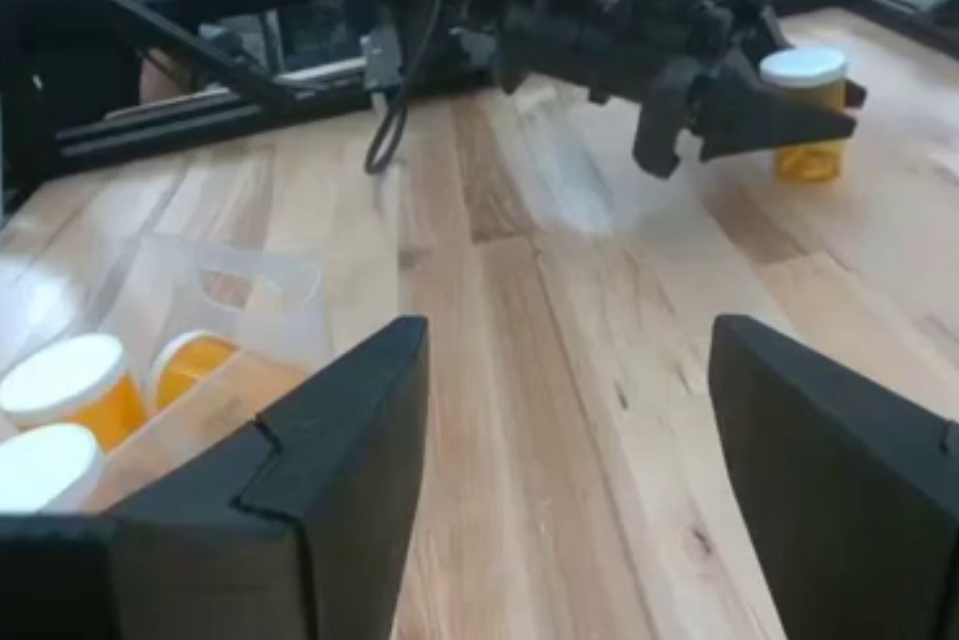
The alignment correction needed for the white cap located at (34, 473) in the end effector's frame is 0.150 m left and 0.109 m down.
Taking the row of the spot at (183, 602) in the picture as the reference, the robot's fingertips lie above it.
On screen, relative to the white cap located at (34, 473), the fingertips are higher.
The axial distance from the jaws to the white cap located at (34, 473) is 0.112 m.
